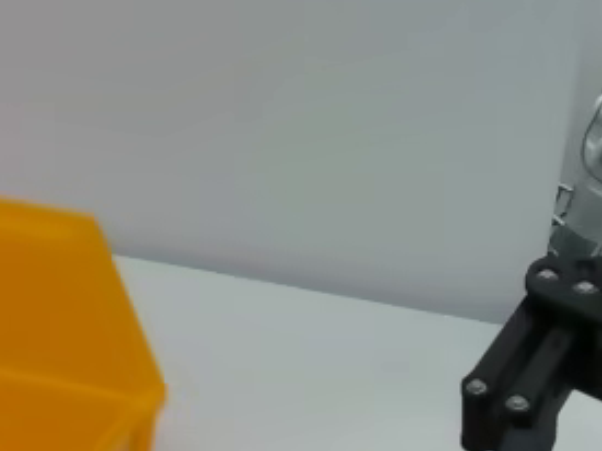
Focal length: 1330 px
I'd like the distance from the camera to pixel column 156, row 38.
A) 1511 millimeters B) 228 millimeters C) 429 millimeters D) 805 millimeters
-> D
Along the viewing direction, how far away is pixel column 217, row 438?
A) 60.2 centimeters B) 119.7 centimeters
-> A
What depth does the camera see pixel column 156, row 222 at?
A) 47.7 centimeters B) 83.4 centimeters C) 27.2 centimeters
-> B
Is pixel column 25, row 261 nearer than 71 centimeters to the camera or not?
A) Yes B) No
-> A
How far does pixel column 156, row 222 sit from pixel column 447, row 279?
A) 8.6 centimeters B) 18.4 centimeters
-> B
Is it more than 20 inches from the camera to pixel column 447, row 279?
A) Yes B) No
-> A
